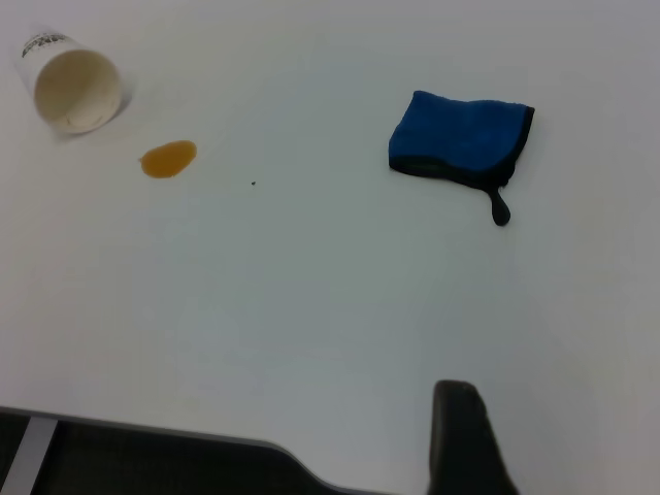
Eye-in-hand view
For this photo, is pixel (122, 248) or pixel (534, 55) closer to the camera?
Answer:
pixel (122, 248)
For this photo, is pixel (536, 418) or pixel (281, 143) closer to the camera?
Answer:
pixel (536, 418)
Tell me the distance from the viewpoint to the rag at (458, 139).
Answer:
~59.7 centimetres
